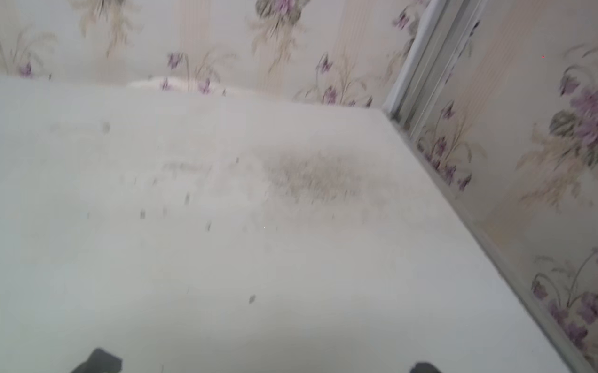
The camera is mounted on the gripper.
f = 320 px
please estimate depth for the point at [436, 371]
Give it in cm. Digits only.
9.0
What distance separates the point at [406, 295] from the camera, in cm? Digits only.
25.0
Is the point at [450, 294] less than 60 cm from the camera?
Yes
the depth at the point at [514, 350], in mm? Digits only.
239
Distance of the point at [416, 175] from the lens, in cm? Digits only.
37.5
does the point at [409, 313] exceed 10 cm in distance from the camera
Yes
